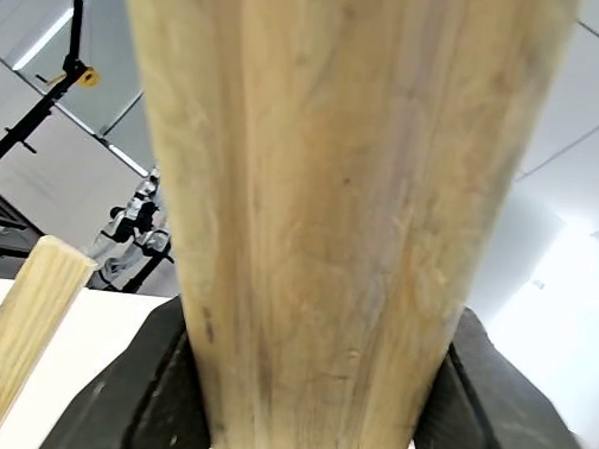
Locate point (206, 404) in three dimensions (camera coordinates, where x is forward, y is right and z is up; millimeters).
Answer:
(68, -18, -35)

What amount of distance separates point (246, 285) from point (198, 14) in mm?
34

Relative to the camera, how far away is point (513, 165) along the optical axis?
0.045m

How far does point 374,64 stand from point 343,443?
0.064 m

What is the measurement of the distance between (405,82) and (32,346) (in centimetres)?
28.4

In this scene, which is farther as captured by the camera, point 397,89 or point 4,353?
point 4,353

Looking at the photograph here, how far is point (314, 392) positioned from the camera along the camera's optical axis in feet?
0.197

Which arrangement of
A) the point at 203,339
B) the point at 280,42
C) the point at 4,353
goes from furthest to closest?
the point at 4,353
the point at 203,339
the point at 280,42

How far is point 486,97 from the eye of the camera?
40 millimetres

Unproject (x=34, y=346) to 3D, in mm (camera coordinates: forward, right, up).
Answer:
(237, -170, -79)

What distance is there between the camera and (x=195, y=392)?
0.065 m

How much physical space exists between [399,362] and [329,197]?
0.105ft

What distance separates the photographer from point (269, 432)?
66 millimetres

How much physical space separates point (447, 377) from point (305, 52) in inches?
2.11

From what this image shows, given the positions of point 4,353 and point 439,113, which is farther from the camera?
point 4,353

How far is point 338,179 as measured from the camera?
0.143 ft

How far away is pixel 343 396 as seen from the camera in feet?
0.197

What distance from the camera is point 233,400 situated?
6.5 centimetres

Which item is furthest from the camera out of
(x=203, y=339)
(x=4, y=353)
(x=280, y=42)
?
(x=4, y=353)

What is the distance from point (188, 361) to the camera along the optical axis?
6.3 centimetres

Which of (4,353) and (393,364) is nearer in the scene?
(393,364)

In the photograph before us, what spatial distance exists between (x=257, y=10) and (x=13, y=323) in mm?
277

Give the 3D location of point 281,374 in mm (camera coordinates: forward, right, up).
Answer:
(59, -3, -26)
